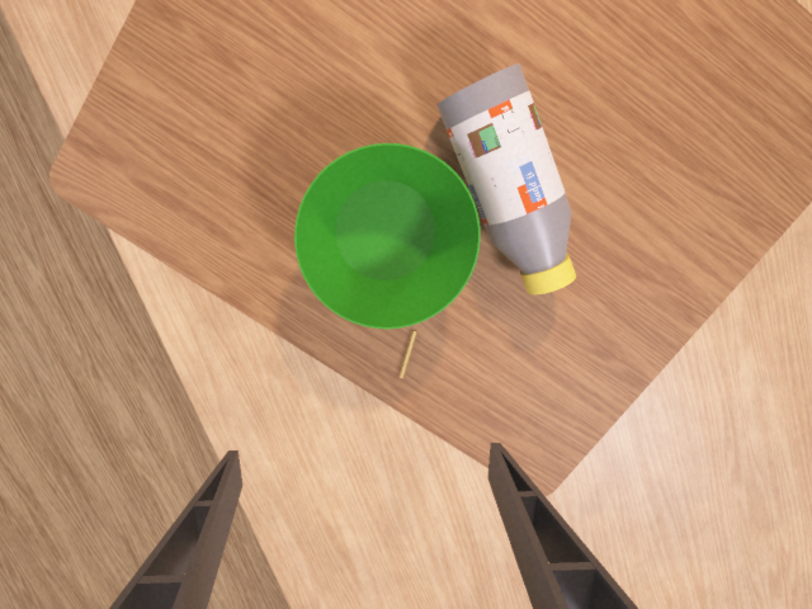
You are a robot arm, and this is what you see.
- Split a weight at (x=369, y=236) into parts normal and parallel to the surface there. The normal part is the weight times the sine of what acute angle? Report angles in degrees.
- 90 degrees
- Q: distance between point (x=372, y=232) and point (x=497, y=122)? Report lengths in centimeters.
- 9.9 centimeters
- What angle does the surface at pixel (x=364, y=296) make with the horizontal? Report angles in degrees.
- 65 degrees
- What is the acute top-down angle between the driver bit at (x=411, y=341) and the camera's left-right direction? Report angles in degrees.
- 74 degrees
